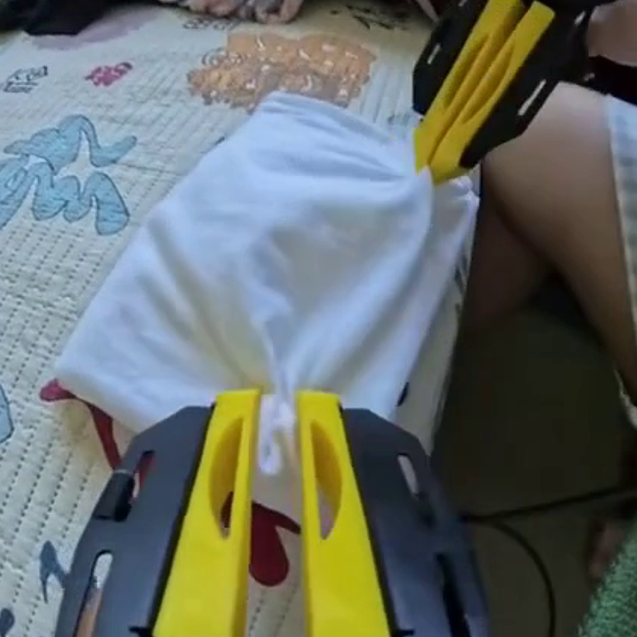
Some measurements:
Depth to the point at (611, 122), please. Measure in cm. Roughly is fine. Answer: 36 cm.
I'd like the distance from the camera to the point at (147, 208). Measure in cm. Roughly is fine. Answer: 37 cm.
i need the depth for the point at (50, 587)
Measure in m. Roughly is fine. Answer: 0.21 m.
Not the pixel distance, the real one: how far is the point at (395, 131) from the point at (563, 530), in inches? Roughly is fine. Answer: 39 in.
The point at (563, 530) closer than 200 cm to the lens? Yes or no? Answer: Yes.
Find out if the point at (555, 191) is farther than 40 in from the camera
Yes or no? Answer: No.
